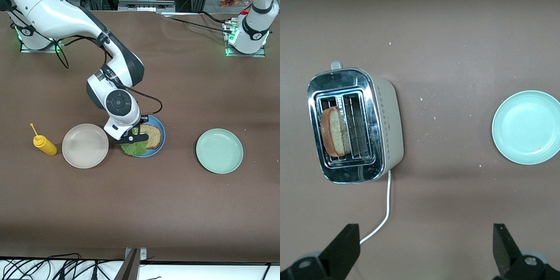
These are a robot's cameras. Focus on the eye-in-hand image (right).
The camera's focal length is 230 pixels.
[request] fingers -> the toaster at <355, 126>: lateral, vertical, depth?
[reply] left: 18.0 cm, up: 7.0 cm and forward: 34.1 cm
